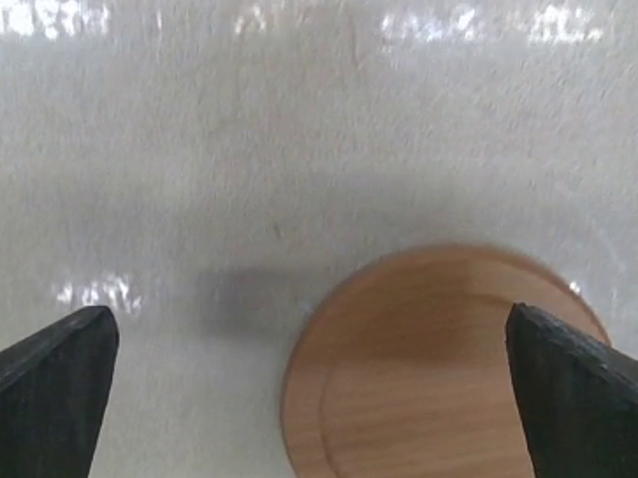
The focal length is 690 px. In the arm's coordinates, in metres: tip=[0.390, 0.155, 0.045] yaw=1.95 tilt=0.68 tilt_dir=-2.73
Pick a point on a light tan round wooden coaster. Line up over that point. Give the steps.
Light tan round wooden coaster: pixel (401, 422)
Spot straight below the gripper: (314, 284)
Error right in the image ≈ 0.024 m
Error up in the image ≈ -0.037 m
Image right, in the arm's axes = (cos(yaw), sin(yaw)) = (cos(1.95), sin(1.95)) = (-0.370, 0.929)
Image up, in the arm's axes = (-sin(yaw), cos(yaw)) = (-0.929, -0.370)
Move = error right × image right + error up × image up = 0.024 × (-0.370, 0.929) + (-0.037) × (-0.929, -0.370) = (0.025, 0.036) m
Target = tip + move = (0.390, 0.155) + (0.025, 0.036) = (0.415, 0.191) m
Distance to move = √(0.025² + 0.036²) = 0.044 m
Lined up to begin with (within 0.02 m)? 0.044 ≥ 0.02, so no
